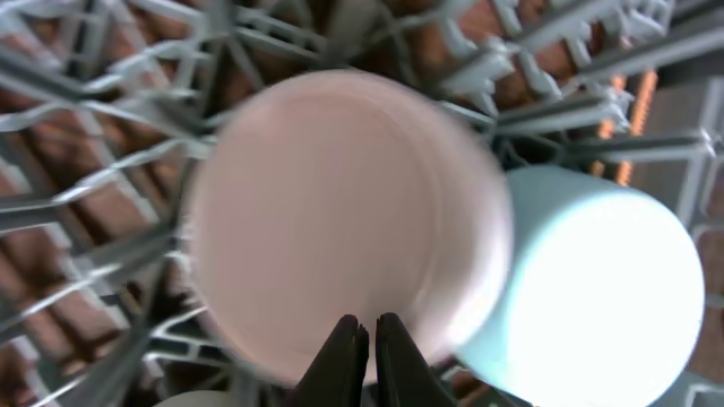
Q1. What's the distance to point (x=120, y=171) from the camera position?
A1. 17.3 centimeters

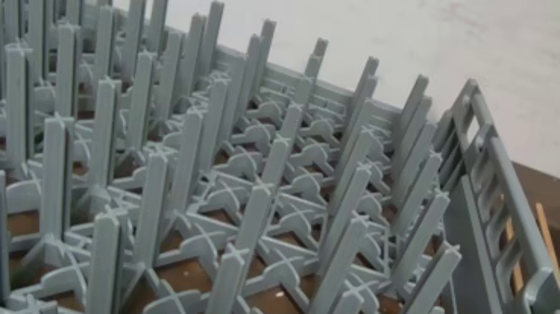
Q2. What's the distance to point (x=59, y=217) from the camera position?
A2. 29.1 centimeters

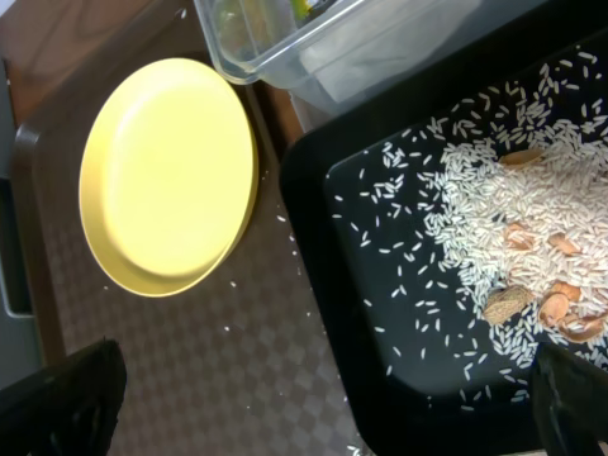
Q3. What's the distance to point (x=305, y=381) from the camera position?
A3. 27.2 centimeters

